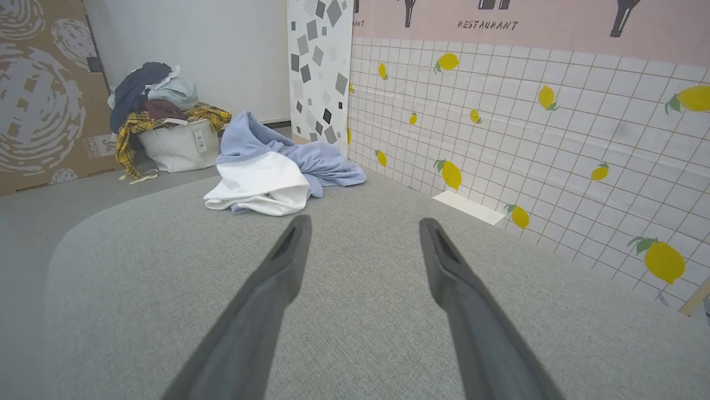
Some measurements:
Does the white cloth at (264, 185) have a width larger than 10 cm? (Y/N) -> N
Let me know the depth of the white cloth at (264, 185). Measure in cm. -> About 38.0 cm
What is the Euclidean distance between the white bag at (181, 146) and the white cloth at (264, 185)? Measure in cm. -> About 118.2 cm
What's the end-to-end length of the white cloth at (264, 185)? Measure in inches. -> About 5.0 in
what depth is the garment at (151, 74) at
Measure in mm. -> About 1193 mm
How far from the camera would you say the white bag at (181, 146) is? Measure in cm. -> About 129.7 cm
